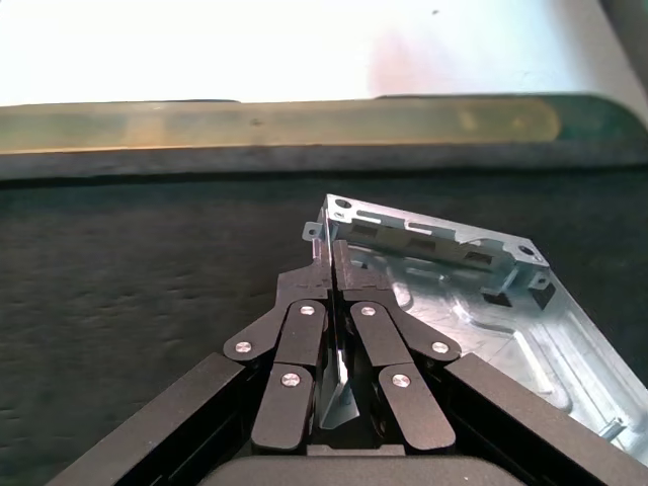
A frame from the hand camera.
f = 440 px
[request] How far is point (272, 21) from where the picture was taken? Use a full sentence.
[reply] In this image, the depth of point (272, 21) is roughly 40.4 cm.
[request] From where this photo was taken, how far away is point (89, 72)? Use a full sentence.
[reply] Measured from the camera, point (89, 72) is 35.3 cm away.
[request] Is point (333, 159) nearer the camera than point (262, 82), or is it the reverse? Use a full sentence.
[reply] Between point (333, 159) and point (262, 82), the lens is nearest to point (333, 159).
